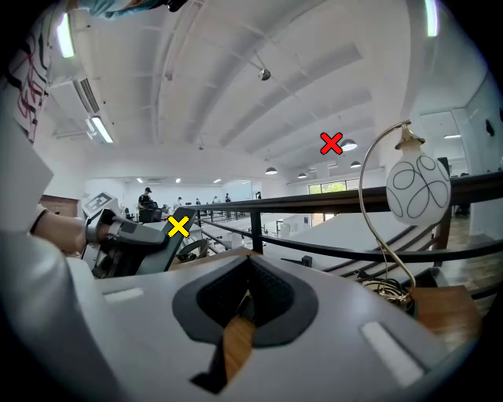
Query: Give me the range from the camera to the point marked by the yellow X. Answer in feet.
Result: Depth: 0.6 ft.
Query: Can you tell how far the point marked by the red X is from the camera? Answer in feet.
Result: Close to 15.5 ft.
